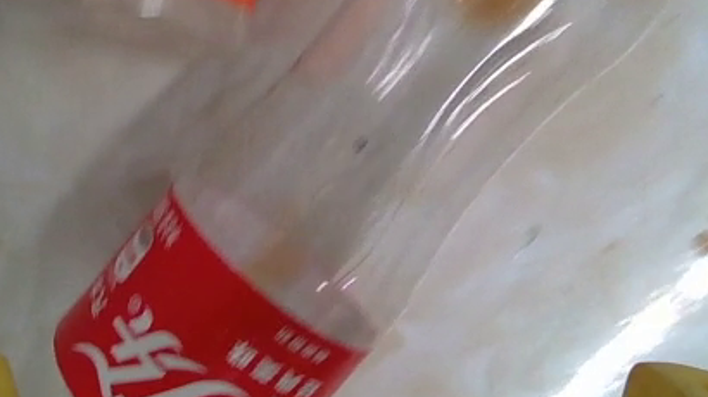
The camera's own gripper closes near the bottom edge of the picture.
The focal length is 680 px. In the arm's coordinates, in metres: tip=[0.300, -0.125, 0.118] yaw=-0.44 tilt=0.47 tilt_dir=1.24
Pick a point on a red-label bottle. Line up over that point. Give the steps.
Red-label bottle: pixel (273, 313)
Spot straight below the gripper: (331, 313)
Gap right in the picture ≈ -0.011 m
Gap up in the picture ≈ 0.002 m
Picture right, in the arm's axes = (cos(yaw), sin(yaw)) = (cos(-0.44), sin(-0.44)) = (0.905, -0.426)
Picture up, in the arm's axes = (-sin(yaw), cos(yaw)) = (0.426, 0.905)
Move = gap right × picture right + gap up × picture up = -0.011 × (0.905, -0.426) + 0.002 × (0.426, 0.905) = (-0.009, 0.006) m
Target = tip + move = (0.300, -0.125) + (-0.009, 0.006) = (0.291, -0.119) m
Distance to move = √((-0.009)² + 0.006²) = 0.011 m
Already lined up (within 0.02 m)? 0.011 < 0.02, so yes
